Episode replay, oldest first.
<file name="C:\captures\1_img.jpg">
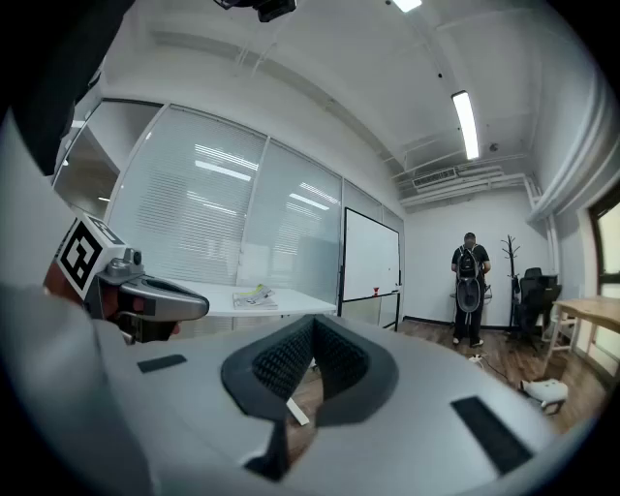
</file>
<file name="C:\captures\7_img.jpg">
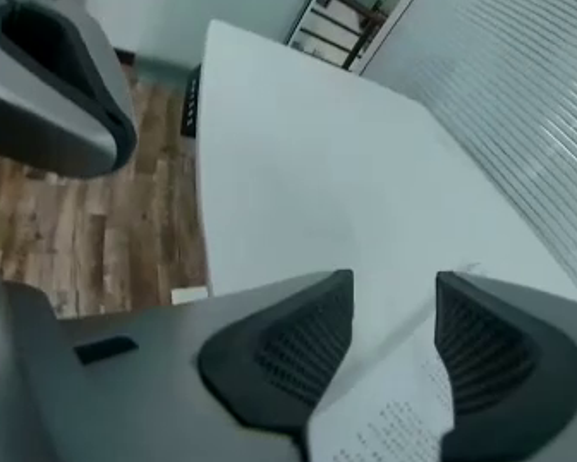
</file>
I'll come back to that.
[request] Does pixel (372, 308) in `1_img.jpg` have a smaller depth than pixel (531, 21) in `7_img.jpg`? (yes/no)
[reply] no
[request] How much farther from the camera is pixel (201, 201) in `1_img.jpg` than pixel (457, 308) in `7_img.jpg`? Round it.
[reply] 0.9 metres
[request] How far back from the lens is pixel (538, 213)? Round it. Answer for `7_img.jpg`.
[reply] 0.4 metres
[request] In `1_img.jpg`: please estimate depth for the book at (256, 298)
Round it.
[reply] 0.6 metres
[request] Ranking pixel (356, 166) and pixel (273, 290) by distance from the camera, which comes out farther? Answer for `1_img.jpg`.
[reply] pixel (356, 166)
